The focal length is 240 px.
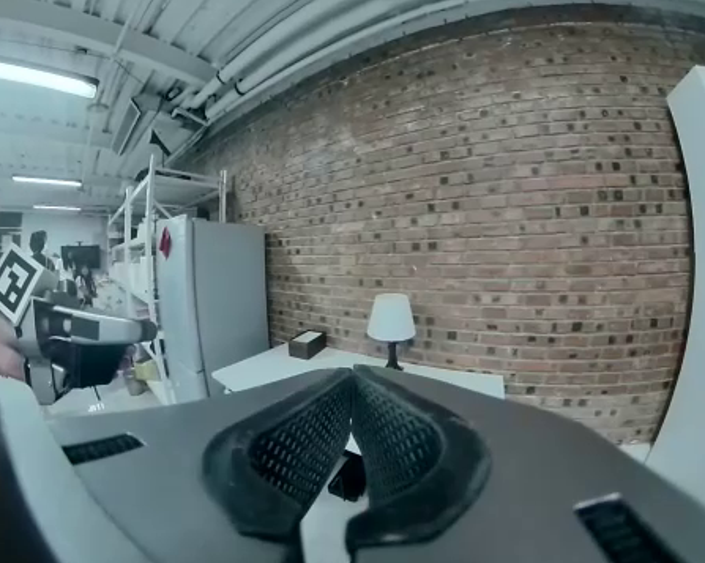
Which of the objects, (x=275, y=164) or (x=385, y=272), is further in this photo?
(x=275, y=164)

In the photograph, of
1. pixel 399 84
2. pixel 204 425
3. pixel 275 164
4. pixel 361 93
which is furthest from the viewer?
pixel 275 164

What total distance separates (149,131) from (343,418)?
116.32 inches

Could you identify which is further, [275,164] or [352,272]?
[275,164]

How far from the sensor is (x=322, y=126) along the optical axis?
49.87 inches

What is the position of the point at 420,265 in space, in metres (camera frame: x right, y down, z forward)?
(0.315, -0.070, 1.079)

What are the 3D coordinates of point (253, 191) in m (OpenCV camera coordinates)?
(-0.763, -0.668, 1.649)

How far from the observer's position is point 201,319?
1.158 meters

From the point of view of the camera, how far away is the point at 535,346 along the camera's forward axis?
0.856 m

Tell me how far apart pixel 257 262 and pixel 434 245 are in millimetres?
1085

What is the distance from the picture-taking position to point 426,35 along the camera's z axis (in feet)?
2.800

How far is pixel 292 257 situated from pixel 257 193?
1.987 ft

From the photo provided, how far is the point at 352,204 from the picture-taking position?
122.6cm

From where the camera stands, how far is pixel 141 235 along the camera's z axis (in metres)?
1.499

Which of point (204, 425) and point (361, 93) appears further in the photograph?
point (361, 93)

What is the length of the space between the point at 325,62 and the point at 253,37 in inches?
25.66

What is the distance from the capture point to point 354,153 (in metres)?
1.180

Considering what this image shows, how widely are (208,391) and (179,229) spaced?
90.3 cm

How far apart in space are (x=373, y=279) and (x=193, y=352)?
1.030 metres

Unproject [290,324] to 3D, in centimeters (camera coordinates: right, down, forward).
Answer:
(-40.4, 28.5, 155.6)

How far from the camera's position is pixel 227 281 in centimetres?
129.4

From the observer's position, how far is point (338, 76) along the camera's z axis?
116.3cm

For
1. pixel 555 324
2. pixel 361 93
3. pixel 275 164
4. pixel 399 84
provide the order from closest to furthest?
pixel 555 324, pixel 399 84, pixel 361 93, pixel 275 164
